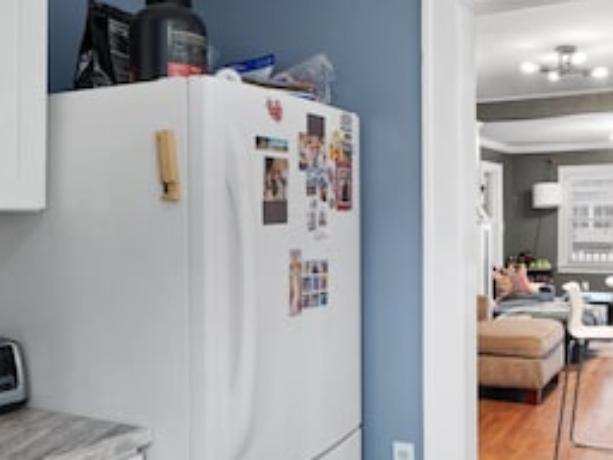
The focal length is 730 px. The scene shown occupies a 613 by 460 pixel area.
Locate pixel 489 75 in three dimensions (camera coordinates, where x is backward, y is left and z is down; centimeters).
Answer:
(-564, -145, -122)

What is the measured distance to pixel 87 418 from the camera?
1757 millimetres

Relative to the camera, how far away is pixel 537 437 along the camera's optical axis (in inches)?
174

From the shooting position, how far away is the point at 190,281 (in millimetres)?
1604

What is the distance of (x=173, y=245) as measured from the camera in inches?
63.7

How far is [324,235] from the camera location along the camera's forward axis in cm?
201

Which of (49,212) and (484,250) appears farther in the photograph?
(484,250)

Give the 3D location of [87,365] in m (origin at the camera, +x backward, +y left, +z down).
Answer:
(-1.76, 0.51, 0.32)

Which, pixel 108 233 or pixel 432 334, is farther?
pixel 432 334

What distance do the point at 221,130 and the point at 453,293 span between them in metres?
0.90

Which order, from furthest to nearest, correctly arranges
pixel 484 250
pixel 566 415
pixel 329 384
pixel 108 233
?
1. pixel 484 250
2. pixel 566 415
3. pixel 329 384
4. pixel 108 233

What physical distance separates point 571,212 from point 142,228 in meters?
9.32

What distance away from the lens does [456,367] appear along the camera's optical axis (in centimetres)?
213

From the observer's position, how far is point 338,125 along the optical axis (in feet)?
6.81

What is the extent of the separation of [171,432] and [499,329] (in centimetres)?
413

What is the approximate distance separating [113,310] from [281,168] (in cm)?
52

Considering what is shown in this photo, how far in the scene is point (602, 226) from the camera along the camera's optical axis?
9.84m

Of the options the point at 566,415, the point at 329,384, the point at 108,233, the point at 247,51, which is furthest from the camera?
the point at 566,415

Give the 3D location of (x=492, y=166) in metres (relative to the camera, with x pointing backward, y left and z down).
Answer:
(-9.35, -2.44, -0.83)

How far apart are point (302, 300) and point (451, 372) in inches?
21.6

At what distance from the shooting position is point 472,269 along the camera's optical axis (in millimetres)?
2206

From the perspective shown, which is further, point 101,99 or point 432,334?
point 432,334

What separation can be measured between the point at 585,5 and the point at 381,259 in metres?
2.46
